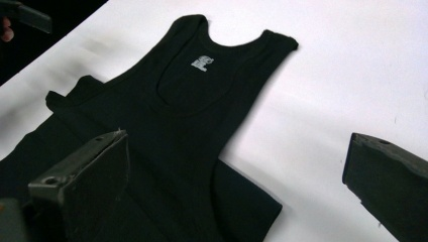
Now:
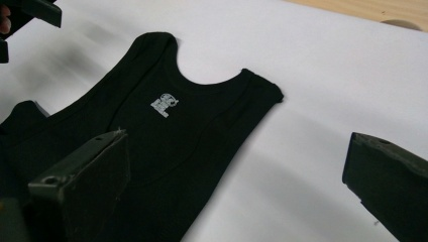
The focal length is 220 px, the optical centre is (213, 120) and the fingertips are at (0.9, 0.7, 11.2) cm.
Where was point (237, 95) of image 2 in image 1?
[261, 48]
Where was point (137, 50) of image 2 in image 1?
[176, 29]
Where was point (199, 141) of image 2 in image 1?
[233, 82]
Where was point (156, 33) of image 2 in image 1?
[191, 16]
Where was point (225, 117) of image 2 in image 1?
[253, 63]
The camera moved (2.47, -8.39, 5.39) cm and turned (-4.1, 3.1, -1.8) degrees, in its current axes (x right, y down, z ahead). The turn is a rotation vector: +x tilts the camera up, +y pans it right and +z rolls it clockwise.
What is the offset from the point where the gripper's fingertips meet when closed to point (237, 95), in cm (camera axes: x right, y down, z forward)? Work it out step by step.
In image 1: (261, 48)
Lens distortion: small
Corrected for the turn = (261, 48) rotated by (4.1, -3.1, 1.8) degrees = (252, 32)
Disparity in y = 32 − 95 = -63 px
Pixels from centre = 32 − 120 = -88 px
Depth = (focal length × move down − pixels from centre × move ahead) / disparity = (220 × (-8.39) − (-88) × 5.39) / (-63) = (-1845.8 − (-474.32)) / (-63) = -1371.48 / (-63) = 21.8 cm
Right of the camera = (x − centre x) × depth / focal length = (237 − 213) × 21.8 / 220 = 2.4 cm
Down from the camera = (y − centre y) × depth / focal length = (95 − 120) × 21.8 / 220 = -2.5 cm
From the fingertips = (right, down, depth) − fingertips = (2.4, -2.5, 21.8) − (0.9, 0.7, 11.2) = (1.5, -3.2, 10.6) cm
Between the fingers? no
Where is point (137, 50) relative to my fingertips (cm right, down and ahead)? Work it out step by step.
In image 1: (176, 29)
Lens distortion: small
Corrected for the turn = (176, 29) rotated by (4.1, -3.1, 1.8) degrees = (165, 8)
Disparity in y = 8 − 50 = -42 px
Pixels from centre = 8 − 120 = -112 px
Depth = (focal length × move down − pixels from centre × move ahead) / disparity = (220 × (-8.39) − (-112) × 5.39) / (-42) = (-1845.8 − (-603.68)) / (-42) = -1242.12 / (-42) = 29.6 cm
Right of the camera = (x − centre x) × depth / focal length = (137 − 213) × 29.6 / 220 = -10.2 cm
Down from the camera = (y − centre y) × depth / focal length = (50 − 120) × 29.6 / 220 = -9.4 cm
From the fingertips = (right, down, depth) − fingertips = (-10.2, -9.4, 29.6) − (0.9, 0.7, 11.2) = (-11.1, -10.1, 18.4) cm
Between the fingers? no
